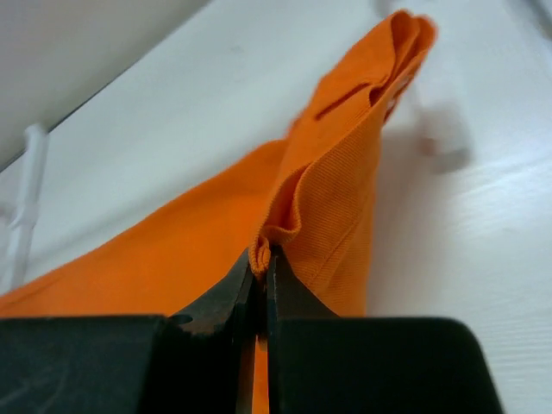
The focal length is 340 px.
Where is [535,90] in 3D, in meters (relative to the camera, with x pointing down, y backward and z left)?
(-0.090, -0.255, -0.195)

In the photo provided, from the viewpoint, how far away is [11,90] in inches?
25.45

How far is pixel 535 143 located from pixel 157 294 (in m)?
0.374

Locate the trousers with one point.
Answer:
(345,180)

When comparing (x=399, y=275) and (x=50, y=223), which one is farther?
(x=50, y=223)

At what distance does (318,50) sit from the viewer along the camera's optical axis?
377mm

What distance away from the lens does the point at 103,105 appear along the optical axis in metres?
0.614

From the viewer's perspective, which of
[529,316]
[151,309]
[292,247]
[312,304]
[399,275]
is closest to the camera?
[312,304]

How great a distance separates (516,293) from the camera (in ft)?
0.760

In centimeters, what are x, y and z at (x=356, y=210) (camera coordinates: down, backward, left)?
(0.1, -16.2, -3.8)

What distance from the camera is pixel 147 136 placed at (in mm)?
513

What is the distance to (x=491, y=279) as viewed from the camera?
0.241 meters

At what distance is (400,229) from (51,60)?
0.653 m

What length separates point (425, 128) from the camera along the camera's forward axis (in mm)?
292

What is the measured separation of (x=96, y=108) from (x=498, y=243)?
26.10 inches

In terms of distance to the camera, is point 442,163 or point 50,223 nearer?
point 442,163

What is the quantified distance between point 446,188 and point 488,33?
13.6 cm

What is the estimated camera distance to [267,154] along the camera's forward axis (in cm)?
32.7
